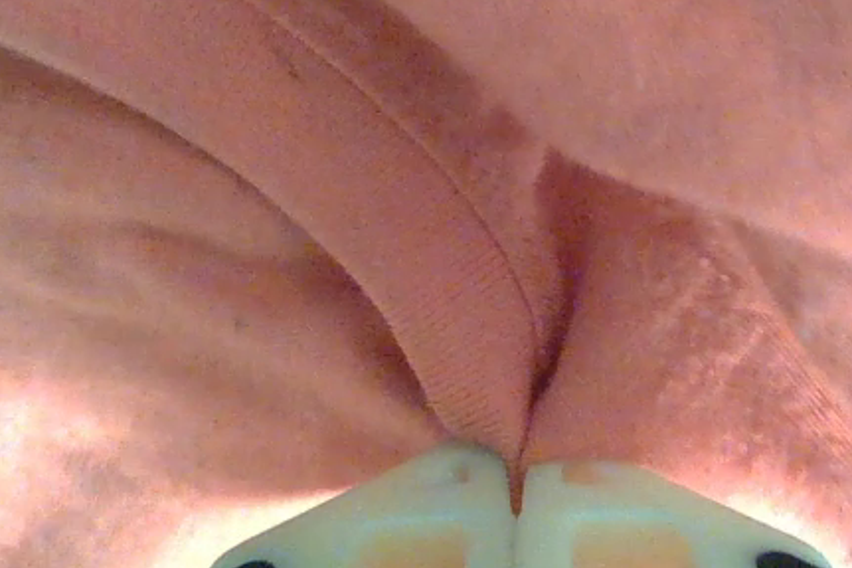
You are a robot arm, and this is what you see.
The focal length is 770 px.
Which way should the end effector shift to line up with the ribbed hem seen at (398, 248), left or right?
Left.
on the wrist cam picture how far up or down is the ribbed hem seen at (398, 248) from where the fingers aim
Up 29 mm.
